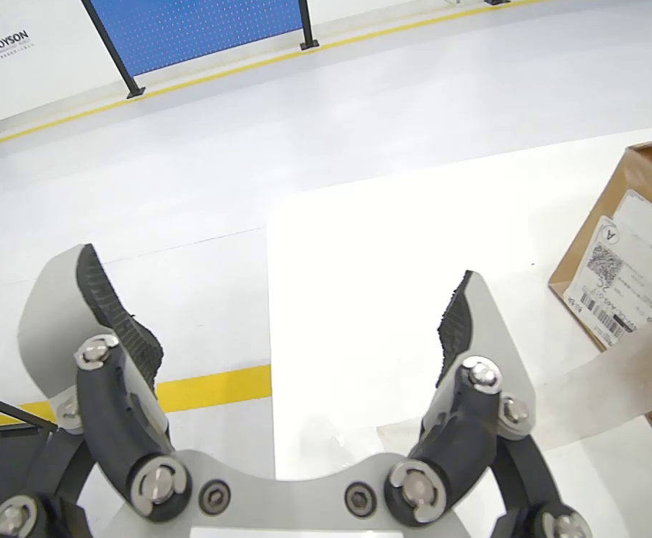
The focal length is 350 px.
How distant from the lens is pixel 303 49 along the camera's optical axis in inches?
97.73

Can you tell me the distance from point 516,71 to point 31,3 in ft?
9.892

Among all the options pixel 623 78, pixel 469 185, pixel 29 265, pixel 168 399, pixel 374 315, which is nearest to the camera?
pixel 374 315

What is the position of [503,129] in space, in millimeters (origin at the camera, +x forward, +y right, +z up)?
(1592, 790, 620)

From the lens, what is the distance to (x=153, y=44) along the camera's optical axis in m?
2.272

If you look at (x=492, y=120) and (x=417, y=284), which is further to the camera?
(x=492, y=120)

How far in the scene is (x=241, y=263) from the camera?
1.292 meters

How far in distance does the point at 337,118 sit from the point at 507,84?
0.886 metres

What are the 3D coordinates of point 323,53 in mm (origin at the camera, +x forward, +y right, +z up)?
(2395, -12, 1534)

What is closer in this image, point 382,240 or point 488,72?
point 382,240

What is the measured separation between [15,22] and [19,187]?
118.5 centimetres

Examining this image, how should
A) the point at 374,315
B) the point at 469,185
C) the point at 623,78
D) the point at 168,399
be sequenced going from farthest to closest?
the point at 623,78 > the point at 168,399 > the point at 469,185 > the point at 374,315

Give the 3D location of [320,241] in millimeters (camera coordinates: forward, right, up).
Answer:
(446, -7, 35)

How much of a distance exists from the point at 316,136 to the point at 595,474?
1.677 m

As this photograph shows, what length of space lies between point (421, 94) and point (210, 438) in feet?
6.150

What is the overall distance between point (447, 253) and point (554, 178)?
20.2 centimetres

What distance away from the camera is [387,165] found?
5.001 ft

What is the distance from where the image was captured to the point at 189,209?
150.8cm

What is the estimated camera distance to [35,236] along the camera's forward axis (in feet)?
5.001

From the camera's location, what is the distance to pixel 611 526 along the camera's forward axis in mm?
294

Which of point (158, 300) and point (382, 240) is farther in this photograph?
point (158, 300)

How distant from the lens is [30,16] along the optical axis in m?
1.920

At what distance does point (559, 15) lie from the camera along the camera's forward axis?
2.280 metres
